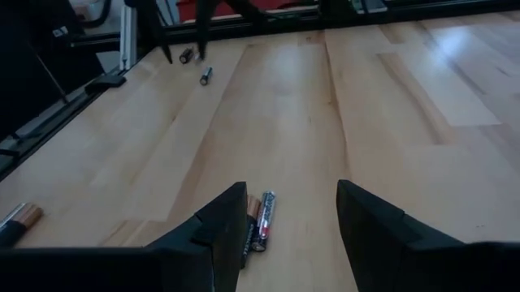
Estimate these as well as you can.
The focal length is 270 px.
- does the tool need to go right to center on the AA battery @ [253, 202]
A. Yes
B. No
- B. No
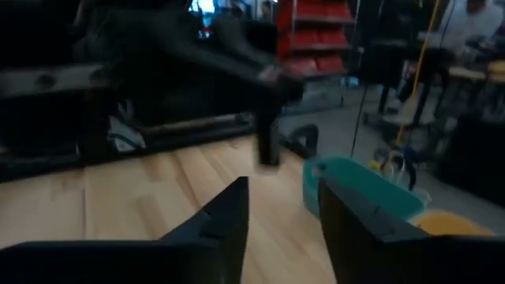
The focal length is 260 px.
- does the tool need to go right to center on the yellow bin @ [439, 222]
A. Yes
B. No
- A. Yes
